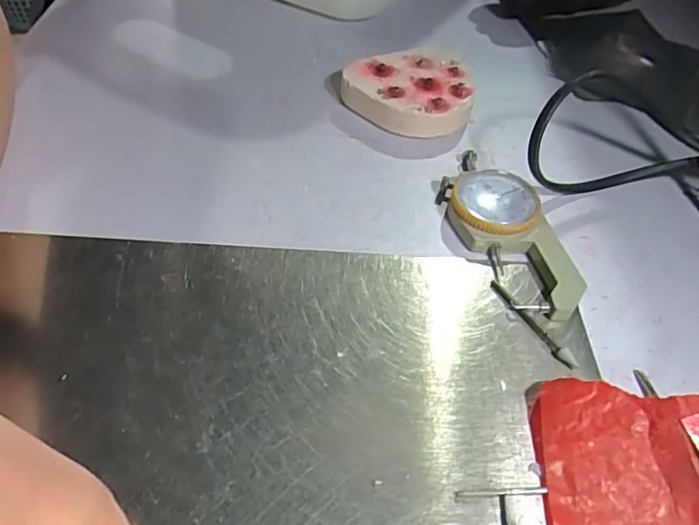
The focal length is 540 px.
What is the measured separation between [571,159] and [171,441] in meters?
0.22

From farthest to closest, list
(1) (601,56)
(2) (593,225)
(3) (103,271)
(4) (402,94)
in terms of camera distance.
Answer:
(1) (601,56) > (4) (402,94) > (2) (593,225) > (3) (103,271)

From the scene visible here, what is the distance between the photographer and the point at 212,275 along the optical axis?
20.9 centimetres

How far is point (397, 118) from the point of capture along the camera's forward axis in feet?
0.88

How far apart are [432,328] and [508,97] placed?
5.82 inches

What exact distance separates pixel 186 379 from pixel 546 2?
0.33 metres

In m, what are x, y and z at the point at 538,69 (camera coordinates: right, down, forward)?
(0.114, -0.116, 0.325)

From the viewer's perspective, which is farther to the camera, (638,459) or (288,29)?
(288,29)

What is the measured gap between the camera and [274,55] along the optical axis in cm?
31.0

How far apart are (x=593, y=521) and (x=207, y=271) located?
0.15 metres

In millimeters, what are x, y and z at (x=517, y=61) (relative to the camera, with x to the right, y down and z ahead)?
(102, -121, 326)

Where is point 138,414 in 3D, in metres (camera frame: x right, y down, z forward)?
(-0.067, 0.048, 0.172)

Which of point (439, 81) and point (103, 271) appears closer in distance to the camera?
point (103, 271)

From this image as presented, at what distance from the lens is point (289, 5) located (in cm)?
35.4

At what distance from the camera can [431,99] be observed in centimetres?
26.8

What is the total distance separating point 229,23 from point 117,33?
0.07 metres

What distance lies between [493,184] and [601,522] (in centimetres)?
13.5

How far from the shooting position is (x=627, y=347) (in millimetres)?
203

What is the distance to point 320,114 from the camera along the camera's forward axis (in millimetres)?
280

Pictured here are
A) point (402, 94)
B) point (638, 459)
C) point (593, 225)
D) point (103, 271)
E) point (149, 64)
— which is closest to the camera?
point (638, 459)

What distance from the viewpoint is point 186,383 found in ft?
0.59

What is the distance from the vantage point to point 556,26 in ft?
1.21

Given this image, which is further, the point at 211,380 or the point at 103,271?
the point at 103,271
